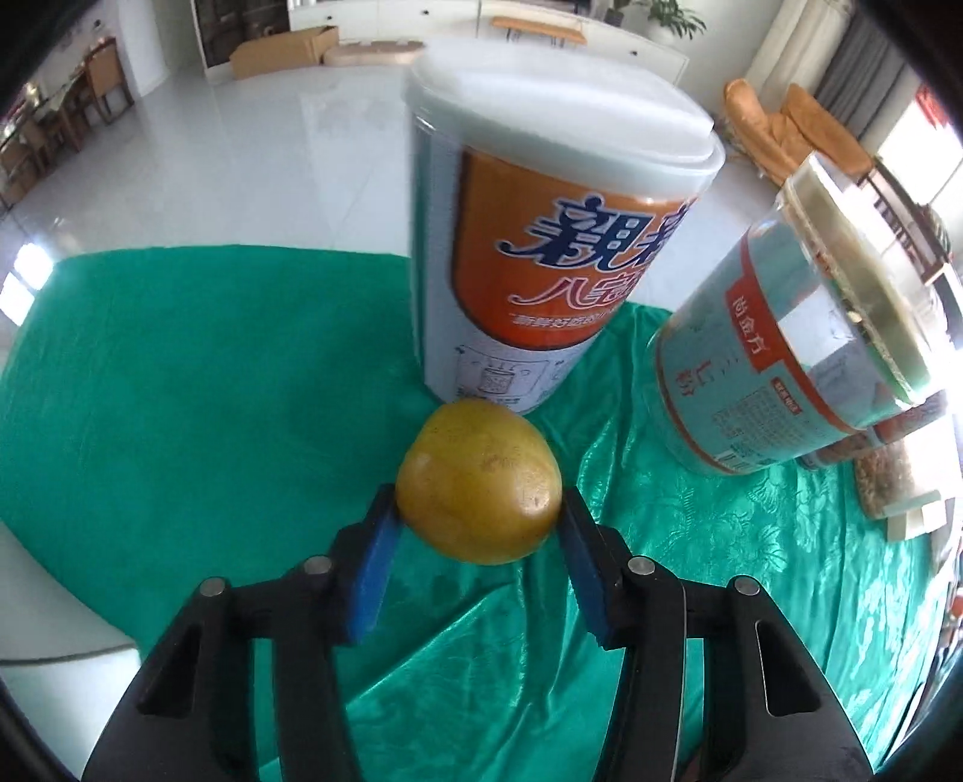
Measured point to point, the green tablecloth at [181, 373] and the tall orange-labelled can at [542, 241] are 0.147 m apart.
Measured point to point, the teal label at [717, 366] and the yellow round fruit at [479, 488] are 0.086 m apart.
The width of the yellow round fruit is 0.045 m.
Between the green tablecloth and the tall orange-labelled can, the nearer to the camera turns out to be the tall orange-labelled can.
